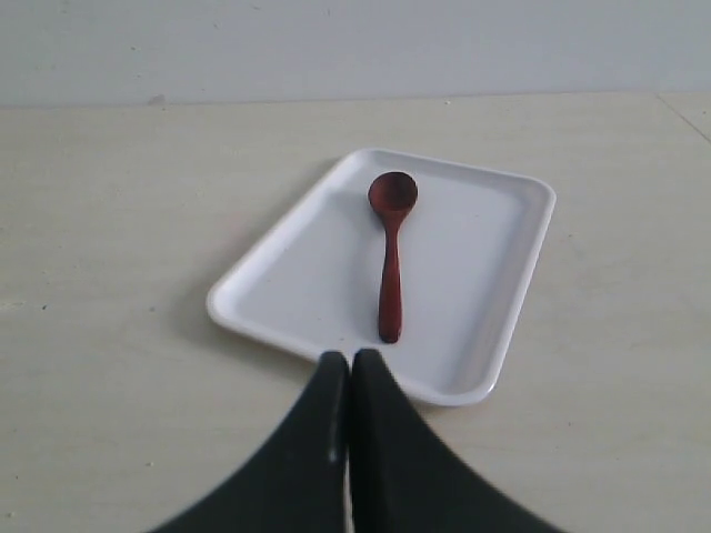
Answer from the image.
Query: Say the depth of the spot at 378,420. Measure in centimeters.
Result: Maybe 8.7 centimeters.
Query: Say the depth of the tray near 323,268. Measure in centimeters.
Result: Maybe 40.8 centimeters.
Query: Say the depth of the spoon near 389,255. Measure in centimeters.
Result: Maybe 40.8 centimeters.
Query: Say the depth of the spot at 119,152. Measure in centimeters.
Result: Maybe 56.5 centimeters.
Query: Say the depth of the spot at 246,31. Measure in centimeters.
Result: Maybe 61.4 centimeters.
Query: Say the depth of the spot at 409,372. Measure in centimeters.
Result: Maybe 32.8 centimeters.
